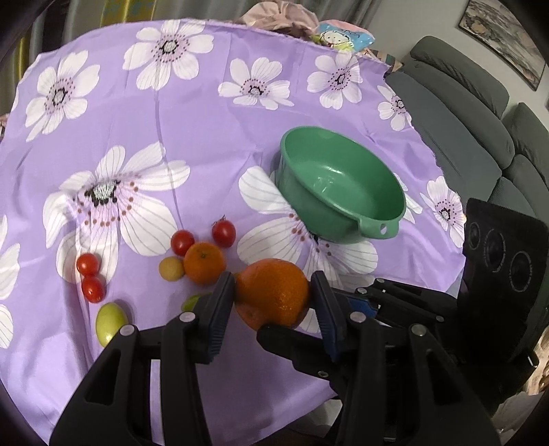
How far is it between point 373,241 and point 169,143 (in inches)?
14.61

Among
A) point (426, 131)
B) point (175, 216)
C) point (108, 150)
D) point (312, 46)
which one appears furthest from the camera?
point (426, 131)

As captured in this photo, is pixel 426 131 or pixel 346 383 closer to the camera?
pixel 346 383

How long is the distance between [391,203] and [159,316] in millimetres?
342

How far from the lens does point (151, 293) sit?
0.579 feet

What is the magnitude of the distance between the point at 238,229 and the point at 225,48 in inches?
21.09

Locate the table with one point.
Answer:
(206, 137)

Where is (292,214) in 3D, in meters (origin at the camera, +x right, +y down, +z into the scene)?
(0.020, -0.012, 0.248)

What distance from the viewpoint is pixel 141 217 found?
0.218 metres

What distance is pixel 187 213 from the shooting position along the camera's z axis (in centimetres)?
24.4

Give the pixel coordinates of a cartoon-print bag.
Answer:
[343, 34]

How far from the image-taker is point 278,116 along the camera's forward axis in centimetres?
46.7

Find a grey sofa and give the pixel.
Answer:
[463, 113]

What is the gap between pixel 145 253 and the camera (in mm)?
199

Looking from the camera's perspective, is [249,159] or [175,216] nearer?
[175,216]

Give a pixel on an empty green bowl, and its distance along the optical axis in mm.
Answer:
(343, 185), 364 mm

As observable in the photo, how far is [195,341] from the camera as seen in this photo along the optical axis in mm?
66

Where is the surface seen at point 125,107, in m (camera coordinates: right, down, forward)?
(-0.334, -0.260, 0.327)

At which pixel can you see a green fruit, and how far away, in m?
(110, 323), 0.122 m

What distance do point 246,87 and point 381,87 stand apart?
526 millimetres

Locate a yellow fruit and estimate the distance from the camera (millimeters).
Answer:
(172, 269), 182 millimeters

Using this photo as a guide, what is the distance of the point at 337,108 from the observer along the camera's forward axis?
0.649m

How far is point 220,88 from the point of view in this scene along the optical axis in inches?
18.71
